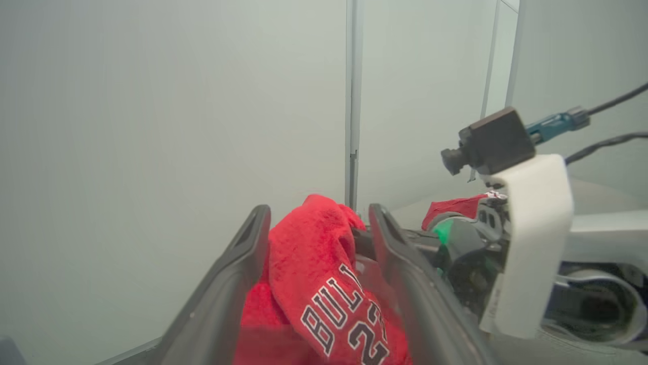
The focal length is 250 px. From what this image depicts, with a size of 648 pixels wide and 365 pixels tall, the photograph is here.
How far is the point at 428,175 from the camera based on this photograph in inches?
48.90

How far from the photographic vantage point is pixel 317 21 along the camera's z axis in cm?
71.1

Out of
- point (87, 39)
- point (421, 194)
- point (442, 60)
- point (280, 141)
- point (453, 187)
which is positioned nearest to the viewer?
point (87, 39)

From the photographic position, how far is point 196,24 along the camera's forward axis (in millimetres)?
539

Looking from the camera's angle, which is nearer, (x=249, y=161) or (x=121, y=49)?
(x=121, y=49)

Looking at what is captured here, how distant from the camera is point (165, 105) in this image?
0.540 meters

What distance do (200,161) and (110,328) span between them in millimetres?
462

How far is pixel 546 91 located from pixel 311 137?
114.1 cm

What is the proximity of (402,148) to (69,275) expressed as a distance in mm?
1124

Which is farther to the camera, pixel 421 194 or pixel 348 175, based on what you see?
pixel 421 194

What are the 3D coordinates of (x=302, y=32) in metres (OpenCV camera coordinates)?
(-0.062, -0.459, 0.694)

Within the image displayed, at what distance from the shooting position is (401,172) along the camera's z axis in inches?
43.84

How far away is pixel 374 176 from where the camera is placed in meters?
1.024

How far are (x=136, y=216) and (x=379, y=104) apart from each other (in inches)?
33.07

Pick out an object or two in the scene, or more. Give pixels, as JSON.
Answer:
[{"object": "clothing", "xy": [314, 284]}]

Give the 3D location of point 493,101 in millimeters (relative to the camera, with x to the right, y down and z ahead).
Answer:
(956, -524, 1371)

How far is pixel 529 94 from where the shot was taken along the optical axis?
3.945 ft

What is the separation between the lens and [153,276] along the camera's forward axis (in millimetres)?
606
